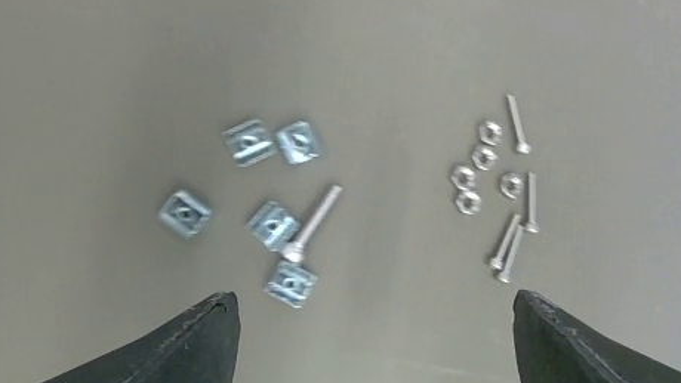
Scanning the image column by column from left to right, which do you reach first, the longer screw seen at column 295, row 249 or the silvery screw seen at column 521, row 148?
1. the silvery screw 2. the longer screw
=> 2
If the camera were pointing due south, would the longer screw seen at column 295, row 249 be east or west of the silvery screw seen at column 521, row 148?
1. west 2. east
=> 2
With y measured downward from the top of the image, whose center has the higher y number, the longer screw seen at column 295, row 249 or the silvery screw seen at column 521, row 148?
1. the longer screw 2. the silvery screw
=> 1
